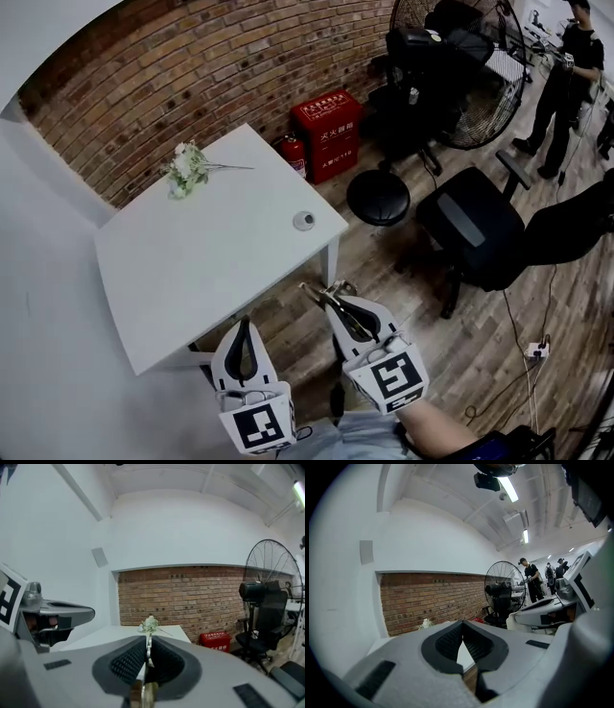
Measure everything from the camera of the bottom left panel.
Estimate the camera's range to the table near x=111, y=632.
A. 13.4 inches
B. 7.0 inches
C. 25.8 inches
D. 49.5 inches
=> C.
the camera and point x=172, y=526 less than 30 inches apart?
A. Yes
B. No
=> B.
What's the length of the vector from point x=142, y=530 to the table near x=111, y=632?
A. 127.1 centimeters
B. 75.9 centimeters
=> A.
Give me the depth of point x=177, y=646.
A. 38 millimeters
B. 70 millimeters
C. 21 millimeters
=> B.
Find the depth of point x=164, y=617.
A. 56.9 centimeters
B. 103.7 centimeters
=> B.
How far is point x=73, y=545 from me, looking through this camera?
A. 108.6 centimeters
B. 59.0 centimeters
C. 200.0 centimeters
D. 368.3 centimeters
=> B.
